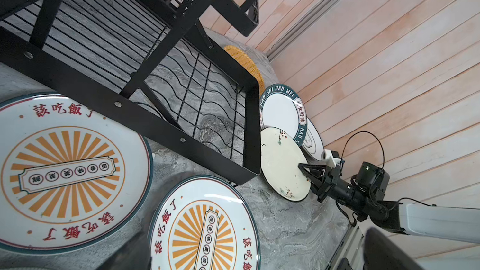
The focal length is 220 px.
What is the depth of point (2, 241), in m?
0.189
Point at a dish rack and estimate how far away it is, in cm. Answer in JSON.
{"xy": [92, 22], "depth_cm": 38.3}
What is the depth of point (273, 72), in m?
0.913
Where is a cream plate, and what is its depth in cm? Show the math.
Position in the image: (53, 169)
Endpoints: (53, 93), (53, 253)
Size in pixels = 253 - 93 = 160 px
Physical size ≈ 17.4 cm
Depth = focal length · physical size / size in pixels = 220 · 17.4 / 160 = 23.9 cm
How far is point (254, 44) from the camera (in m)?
0.903
